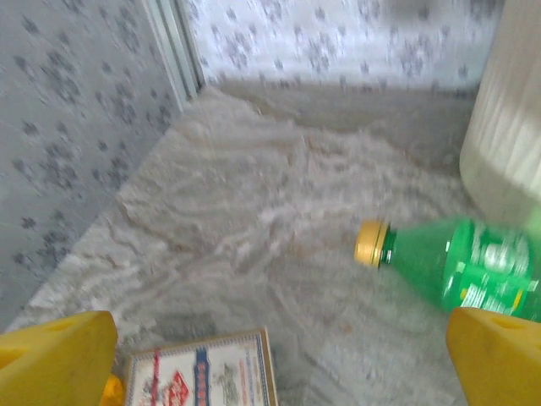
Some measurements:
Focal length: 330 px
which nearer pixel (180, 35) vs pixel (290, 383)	Pixel (290, 383).
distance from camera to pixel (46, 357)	0.068 metres.
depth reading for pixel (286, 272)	0.255 metres.
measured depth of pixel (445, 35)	0.374 metres.
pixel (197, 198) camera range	0.320 metres.
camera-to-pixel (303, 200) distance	0.303 metres.
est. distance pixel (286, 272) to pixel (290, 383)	0.078 metres.
